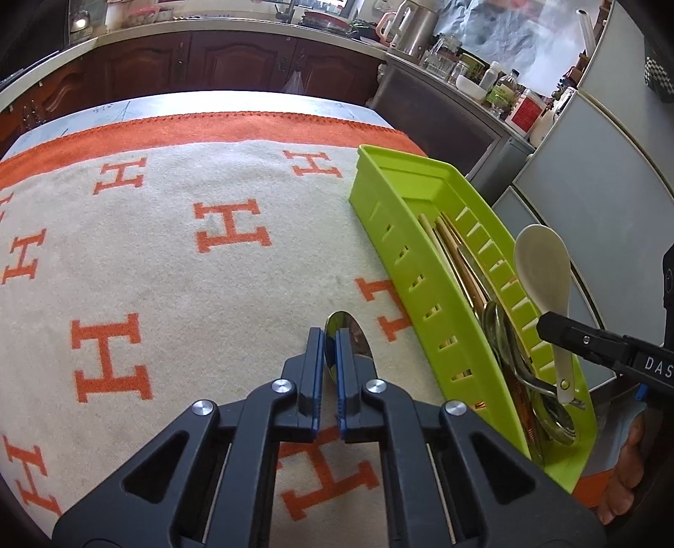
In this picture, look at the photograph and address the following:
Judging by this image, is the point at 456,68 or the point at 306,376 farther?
the point at 456,68

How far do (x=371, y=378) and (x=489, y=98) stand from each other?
0.960 meters

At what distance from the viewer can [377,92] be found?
87.2 cm

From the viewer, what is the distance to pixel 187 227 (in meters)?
0.145

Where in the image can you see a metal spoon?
[355,337]

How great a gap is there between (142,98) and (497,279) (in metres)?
0.495

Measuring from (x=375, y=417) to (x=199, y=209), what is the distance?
0.524 feet

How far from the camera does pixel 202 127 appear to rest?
0.219 meters

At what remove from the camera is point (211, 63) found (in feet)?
1.953

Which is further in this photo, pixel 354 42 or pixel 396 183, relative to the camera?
pixel 354 42

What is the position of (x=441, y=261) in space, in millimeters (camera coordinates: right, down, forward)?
(58, -2, 127)

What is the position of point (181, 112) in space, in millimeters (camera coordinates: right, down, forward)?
(-179, -184, 235)

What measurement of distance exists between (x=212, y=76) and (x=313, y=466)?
994mm

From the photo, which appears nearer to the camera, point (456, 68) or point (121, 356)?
point (121, 356)

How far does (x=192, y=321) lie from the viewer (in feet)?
0.376

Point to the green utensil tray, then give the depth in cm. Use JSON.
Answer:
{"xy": [400, 162], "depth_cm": 20.7}

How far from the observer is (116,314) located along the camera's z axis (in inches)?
3.93

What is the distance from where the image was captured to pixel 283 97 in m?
0.338

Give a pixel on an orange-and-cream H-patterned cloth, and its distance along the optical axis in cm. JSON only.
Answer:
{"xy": [169, 261], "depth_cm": 12.8}

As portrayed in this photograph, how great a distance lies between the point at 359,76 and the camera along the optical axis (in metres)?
0.832
